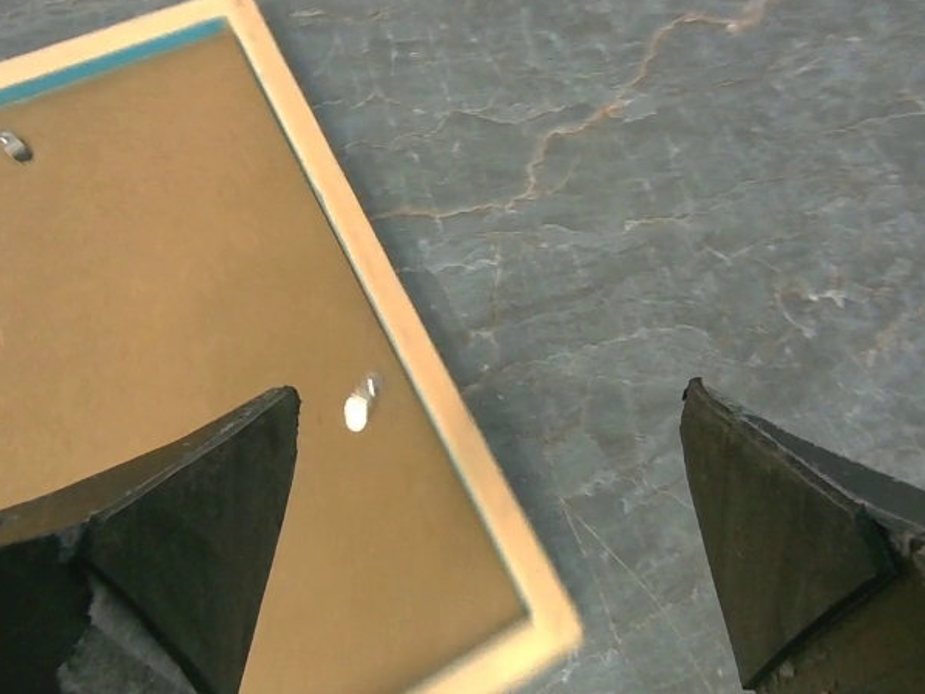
Q1. Does the board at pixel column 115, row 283 lie left or right of the jaws?
A: left
B: right
A1. A

Q2. Would the board remain out ahead of the end effector after it moves 3 inches forward?
A: Yes
B: No
A2. A

